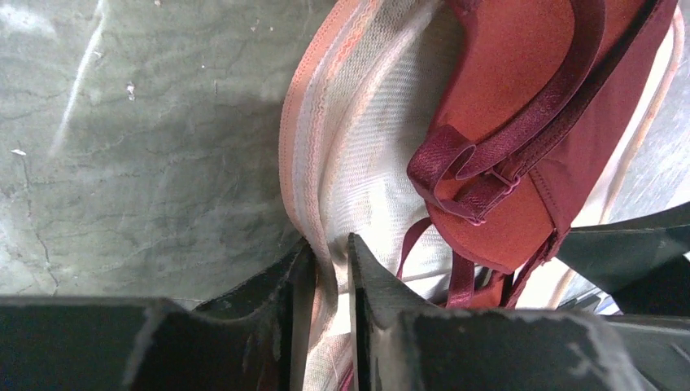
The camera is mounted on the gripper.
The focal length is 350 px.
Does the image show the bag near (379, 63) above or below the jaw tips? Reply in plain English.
In the image, the bag near (379, 63) is above the jaw tips.
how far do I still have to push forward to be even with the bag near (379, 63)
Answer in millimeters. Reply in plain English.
Ignoring sideways offset, the bag near (379, 63) is ahead of the fingertips along the tool axis by 27 millimetres.
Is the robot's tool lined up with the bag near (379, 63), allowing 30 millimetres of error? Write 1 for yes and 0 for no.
0
